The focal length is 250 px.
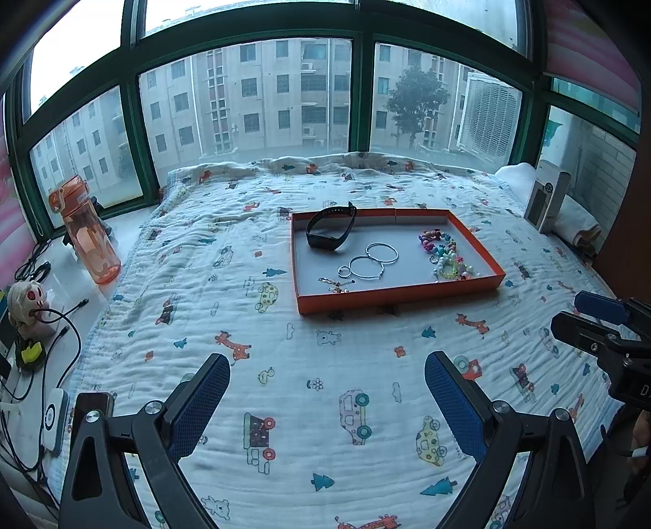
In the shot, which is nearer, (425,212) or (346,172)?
(425,212)

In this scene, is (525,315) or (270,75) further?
(270,75)

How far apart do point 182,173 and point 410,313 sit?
0.627 metres

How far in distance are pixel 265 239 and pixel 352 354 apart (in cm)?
24.3

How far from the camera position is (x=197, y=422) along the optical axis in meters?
0.073

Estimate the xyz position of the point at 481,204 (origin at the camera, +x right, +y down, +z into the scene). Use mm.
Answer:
(390, -198, 521)

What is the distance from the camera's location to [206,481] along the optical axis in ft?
0.480

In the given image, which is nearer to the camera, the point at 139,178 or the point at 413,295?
the point at 413,295

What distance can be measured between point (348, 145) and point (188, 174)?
43.1cm

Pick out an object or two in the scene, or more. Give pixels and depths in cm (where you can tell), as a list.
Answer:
- orange water bottle (84, 230)
- black wristband (330, 229): 41.7 cm
- small plush toy (27, 303)
- small silver ring (345, 272)
- orange tray (391, 294): 28.3 cm
- white box (545, 199)

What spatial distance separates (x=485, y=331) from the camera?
0.870 ft

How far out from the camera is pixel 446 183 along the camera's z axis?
58.5cm

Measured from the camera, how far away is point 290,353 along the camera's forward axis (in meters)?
0.251

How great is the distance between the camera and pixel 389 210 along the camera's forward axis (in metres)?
0.421

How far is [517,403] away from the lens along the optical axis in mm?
189

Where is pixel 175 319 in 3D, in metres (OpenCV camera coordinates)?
(-0.194, 0.047, 0.278)

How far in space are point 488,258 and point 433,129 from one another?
48.9 centimetres

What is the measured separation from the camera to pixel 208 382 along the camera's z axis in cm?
8.6
